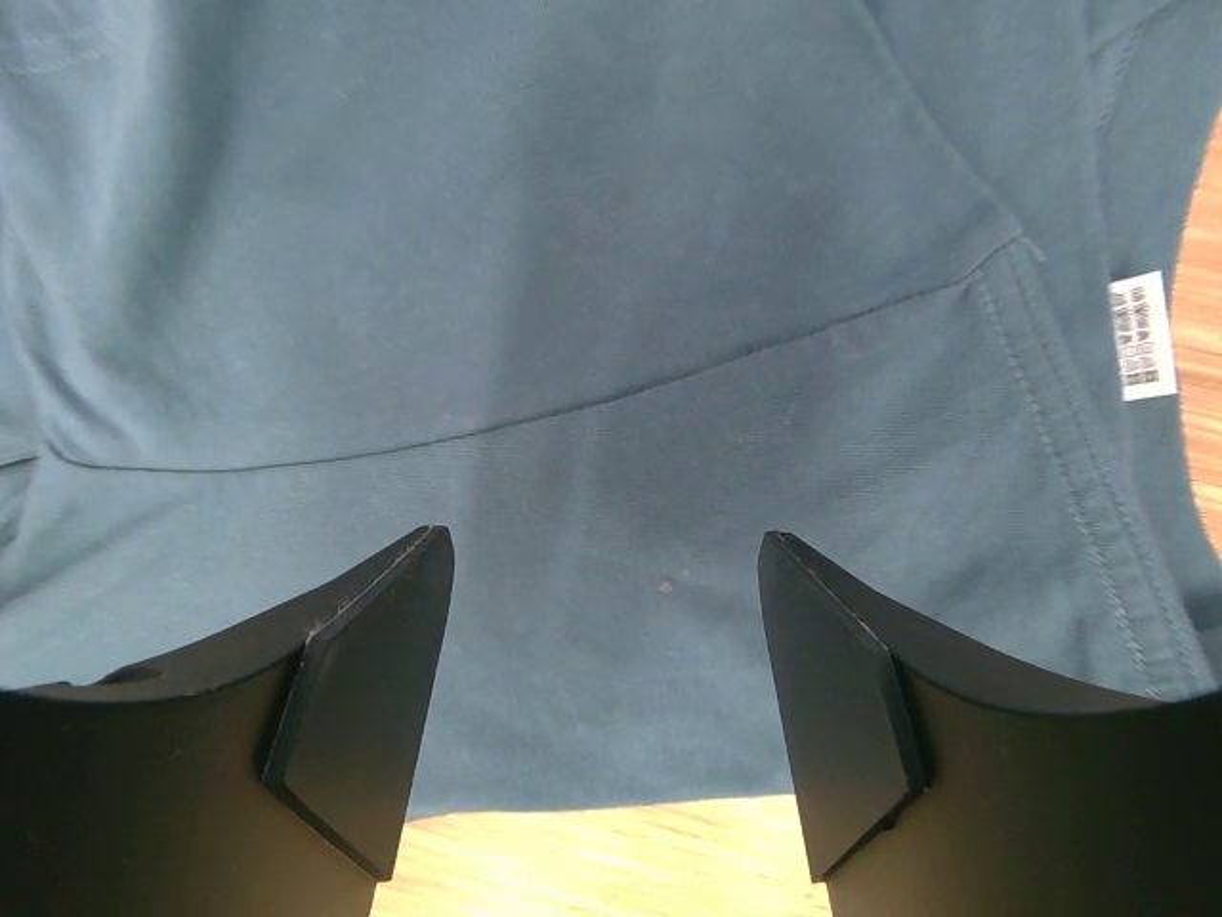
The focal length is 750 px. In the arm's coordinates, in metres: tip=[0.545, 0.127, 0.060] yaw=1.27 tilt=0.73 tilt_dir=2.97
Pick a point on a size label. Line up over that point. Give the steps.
Size label: at (1138, 297)
Spot straight below the gripper: (619, 509)
Error right in the picture ≈ 0.115 m
Error up in the picture ≈ 0.051 m
Picture right, in the arm's axes = (cos(yaw), sin(yaw)) = (cos(1.27), sin(1.27)) = (0.296, 0.955)
Picture up, in the arm's axes = (-sin(yaw), cos(yaw)) = (-0.955, 0.296)
Move = error right × picture right + error up × picture up = 0.115 × (0.296, 0.955) + 0.051 × (-0.955, 0.296) = (-0.015, 0.125) m
Target = tip + move = (0.545, 0.127) + (-0.015, 0.125) = (0.530, 0.252) m
Length of the move = √((-0.015)² + 0.125²) = 0.126 m
Lined up to begin with (within 0.02 m)? 0.126 ≥ 0.02, so no
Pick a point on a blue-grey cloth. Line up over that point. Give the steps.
Blue-grey cloth: at (613, 291)
Spot straight below the gripper: (619, 509)
Error right in the picture ≈ -0.001 m
Error up in the picture ≈ 0.052 m
Picture right, in the arm's axes = (cos(yaw), sin(yaw)) = (cos(1.27), sin(1.27)) = (0.296, 0.955)
Picture up, in the arm's axes = (-sin(yaw), cos(yaw)) = (-0.955, 0.296)
Move = error right × picture right + error up × picture up = -0.001 × (0.296, 0.955) + 0.052 × (-0.955, 0.296) = (-0.050, 0.014) m
Target = tip + move = (0.545, 0.127) + (-0.050, 0.014) = (0.495, 0.141) m
Length of the move = √((-0.050)² + 0.014²) = 0.052 m
Lined up to begin with (within 0.02 m)? 0.052 ≥ 0.02, so no
